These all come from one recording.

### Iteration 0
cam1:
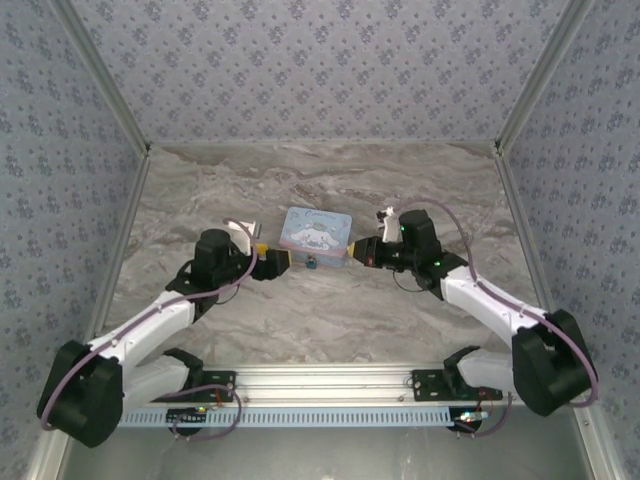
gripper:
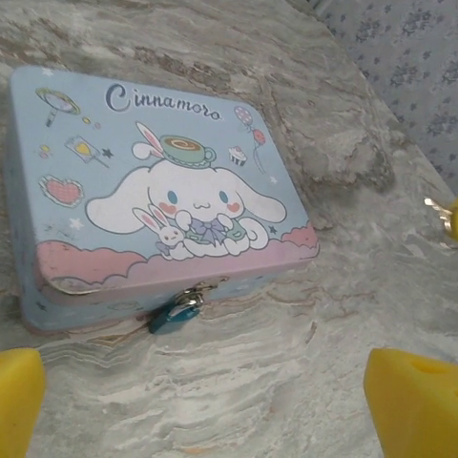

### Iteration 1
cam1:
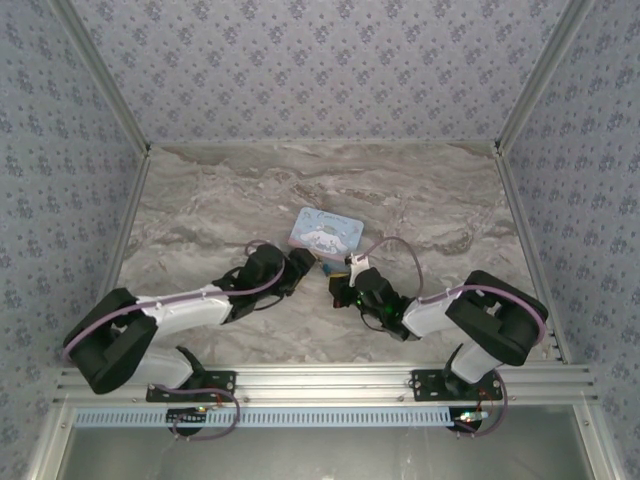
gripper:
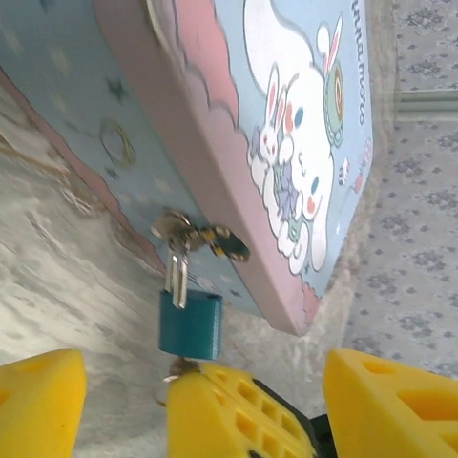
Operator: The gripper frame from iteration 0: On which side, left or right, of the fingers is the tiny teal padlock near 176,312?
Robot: Left.
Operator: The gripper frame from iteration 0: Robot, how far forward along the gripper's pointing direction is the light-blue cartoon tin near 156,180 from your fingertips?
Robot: Roughly 4.7 inches.
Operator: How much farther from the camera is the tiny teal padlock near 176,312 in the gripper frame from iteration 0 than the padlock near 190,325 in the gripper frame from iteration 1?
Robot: 3.6 inches.
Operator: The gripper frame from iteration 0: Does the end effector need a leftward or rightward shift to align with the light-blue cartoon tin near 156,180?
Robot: Left.
